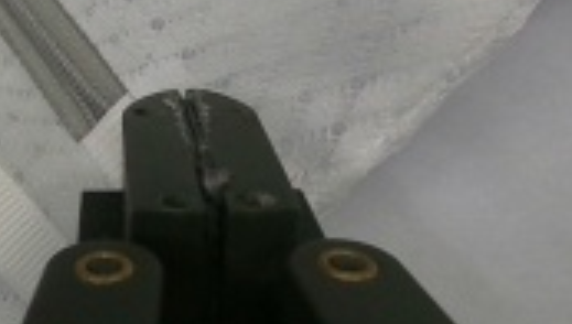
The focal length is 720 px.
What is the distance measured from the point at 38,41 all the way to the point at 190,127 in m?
0.034

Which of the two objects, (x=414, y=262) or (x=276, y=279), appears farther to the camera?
(x=414, y=262)

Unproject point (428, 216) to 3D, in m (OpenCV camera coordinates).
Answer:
(0.020, 0.008, 0.111)

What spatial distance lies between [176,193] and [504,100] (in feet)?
0.199

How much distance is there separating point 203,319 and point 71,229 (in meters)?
0.025

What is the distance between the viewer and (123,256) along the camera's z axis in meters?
0.068

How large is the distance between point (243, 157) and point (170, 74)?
0.026m

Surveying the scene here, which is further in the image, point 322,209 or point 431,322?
point 322,209

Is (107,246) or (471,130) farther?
(471,130)

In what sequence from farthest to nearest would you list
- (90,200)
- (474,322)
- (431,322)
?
(474,322), (90,200), (431,322)

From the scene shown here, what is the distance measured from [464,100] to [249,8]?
0.033 metres

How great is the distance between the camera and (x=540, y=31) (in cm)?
11.7

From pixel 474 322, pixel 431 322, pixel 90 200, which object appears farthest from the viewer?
pixel 474 322

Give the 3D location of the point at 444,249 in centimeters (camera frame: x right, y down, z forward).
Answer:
(2.2, 1.2, 10.9)

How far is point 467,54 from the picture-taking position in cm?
10.4

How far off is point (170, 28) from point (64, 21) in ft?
0.057

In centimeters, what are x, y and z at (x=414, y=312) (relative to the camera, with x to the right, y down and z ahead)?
(1.0, 1.3, 6.5)

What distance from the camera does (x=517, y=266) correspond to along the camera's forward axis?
0.109 meters

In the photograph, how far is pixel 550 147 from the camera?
116 millimetres

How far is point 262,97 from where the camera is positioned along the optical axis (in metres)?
0.101

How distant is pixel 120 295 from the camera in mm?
63

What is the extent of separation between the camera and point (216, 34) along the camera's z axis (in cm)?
10.5

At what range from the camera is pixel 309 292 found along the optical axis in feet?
0.218
